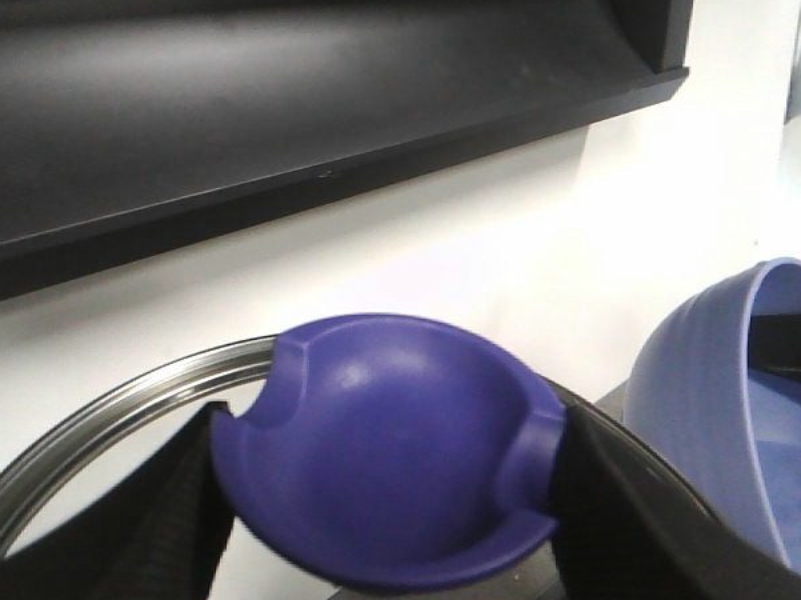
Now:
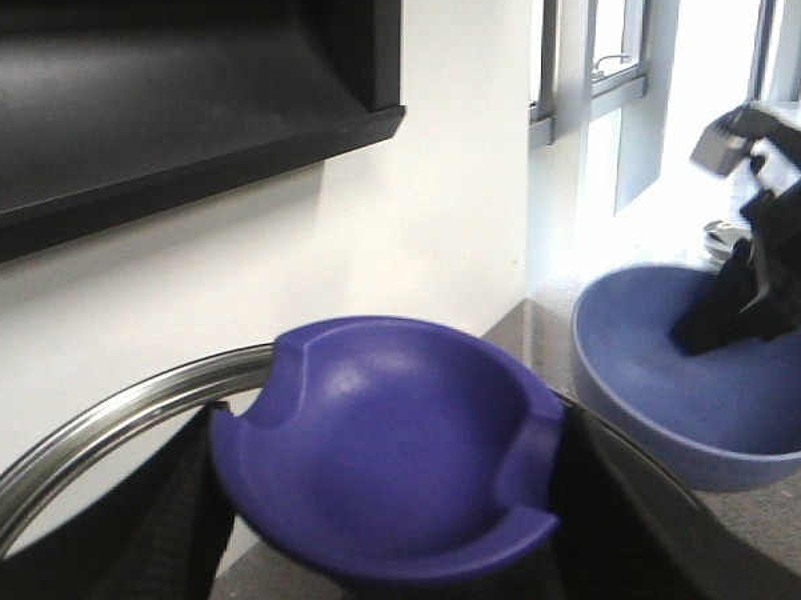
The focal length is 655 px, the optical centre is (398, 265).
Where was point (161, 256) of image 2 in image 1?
[451, 204]
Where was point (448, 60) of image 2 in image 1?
[716, 25]
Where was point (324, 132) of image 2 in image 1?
[612, 93]
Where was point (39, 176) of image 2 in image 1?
[398, 123]
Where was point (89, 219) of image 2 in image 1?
[430, 161]
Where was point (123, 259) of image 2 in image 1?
[424, 203]
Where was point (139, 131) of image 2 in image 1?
[466, 87]
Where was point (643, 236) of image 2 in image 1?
out of view
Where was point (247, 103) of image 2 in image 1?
[547, 64]
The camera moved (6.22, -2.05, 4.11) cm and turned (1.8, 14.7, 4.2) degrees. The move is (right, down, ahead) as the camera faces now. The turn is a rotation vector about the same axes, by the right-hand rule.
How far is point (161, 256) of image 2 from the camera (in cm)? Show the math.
In image 1: (451, 204)
Lens distortion: small
Without the rotation = (451, 204) rotated by (-1.8, -14.7, -4.2) degrees = (278, 227)
Shift in x = 278 - 161 = 117 px
Pixels from centre = 278 - 398 = -120 px
Depth = (focal length · move right - pixels from centre · move ahead) / shift = (655 · 6.22 - (-120) · 4.11) / 117 = (4074.1 - (-493.2)) / 117 = 4567.3 / 117 = 39.0 cm
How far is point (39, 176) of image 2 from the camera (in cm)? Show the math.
In image 1: (398, 123)
Lens distortion: small
Without the rotation = (398, 123) rotated by (-1.8, -14.7, -4.2) degrees = (217, 147)
Shift in x = 217 - 39 = 178 px
Pixels from centre = 217 - 398 = -181 px
Depth = (focal length · move right - pixels from centre · move ahead) / shift = (655 · 6.22 - (-181) · 4.11) / 178 = (4074.1 - (-743.91)) / 178 = 4818.01 / 178 = 27.1 cm
